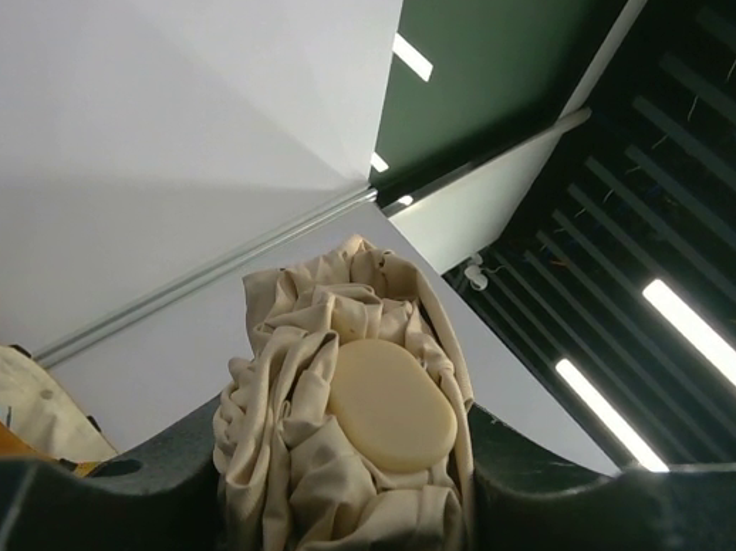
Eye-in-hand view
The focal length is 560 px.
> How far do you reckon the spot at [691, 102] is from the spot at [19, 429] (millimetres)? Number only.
1844
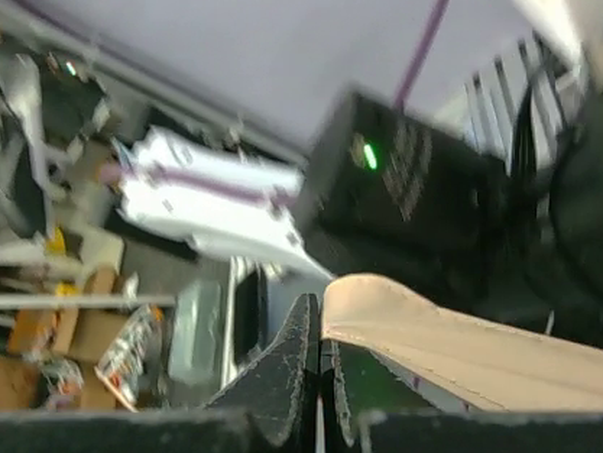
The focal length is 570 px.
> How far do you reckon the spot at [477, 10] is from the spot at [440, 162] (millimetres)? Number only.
432
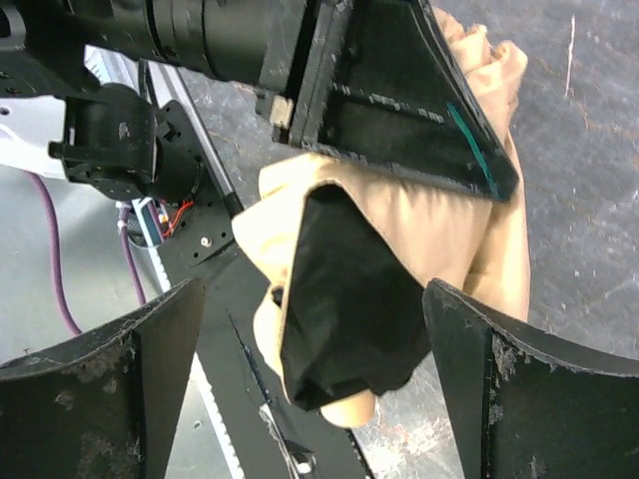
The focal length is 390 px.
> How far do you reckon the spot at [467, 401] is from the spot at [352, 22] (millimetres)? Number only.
126
